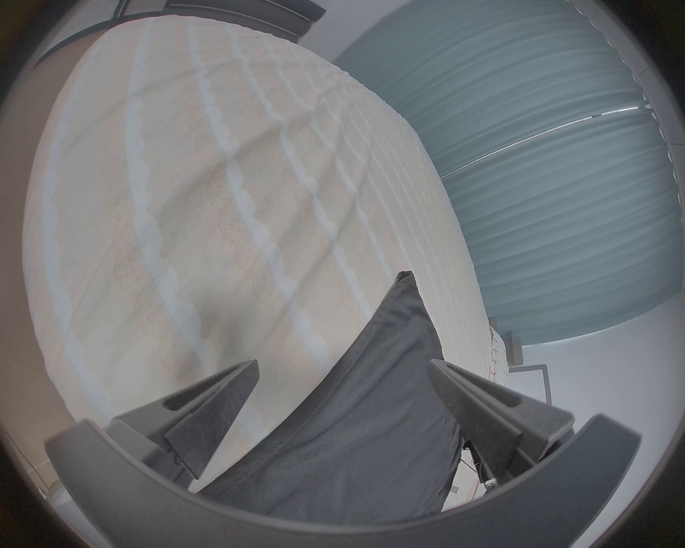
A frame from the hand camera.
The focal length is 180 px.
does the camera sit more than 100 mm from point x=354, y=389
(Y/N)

Y

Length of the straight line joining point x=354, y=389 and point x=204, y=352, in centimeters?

13.4

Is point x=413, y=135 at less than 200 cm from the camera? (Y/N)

Y

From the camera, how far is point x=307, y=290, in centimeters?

16.2

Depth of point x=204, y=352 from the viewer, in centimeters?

9.6

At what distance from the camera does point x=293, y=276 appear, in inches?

6.1

